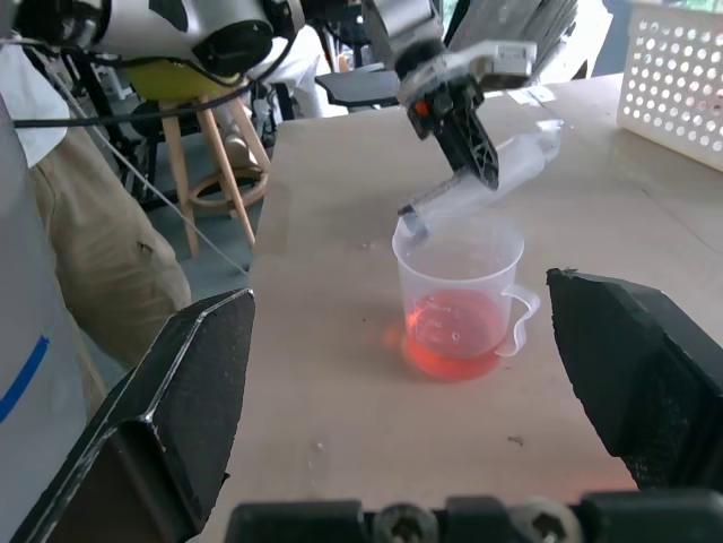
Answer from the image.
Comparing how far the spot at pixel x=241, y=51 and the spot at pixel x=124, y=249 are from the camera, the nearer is the spot at pixel x=241, y=51.
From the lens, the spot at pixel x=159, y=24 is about 0.31 m away.
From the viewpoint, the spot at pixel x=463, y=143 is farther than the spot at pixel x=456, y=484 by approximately 0.09 m.
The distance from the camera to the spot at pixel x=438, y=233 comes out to 0.31 m.
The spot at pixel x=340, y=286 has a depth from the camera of 0.37 m.
